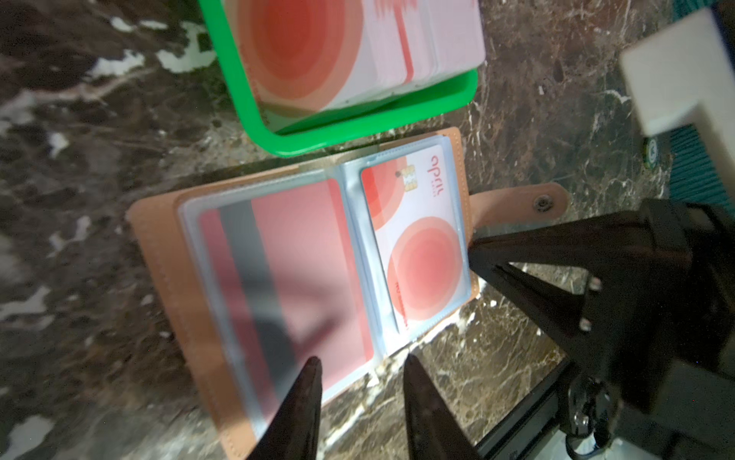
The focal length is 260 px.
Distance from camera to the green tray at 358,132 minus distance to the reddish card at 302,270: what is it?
about -0.9 in
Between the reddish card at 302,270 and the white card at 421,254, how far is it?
about 2.5 in
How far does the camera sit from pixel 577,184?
about 9.2 in
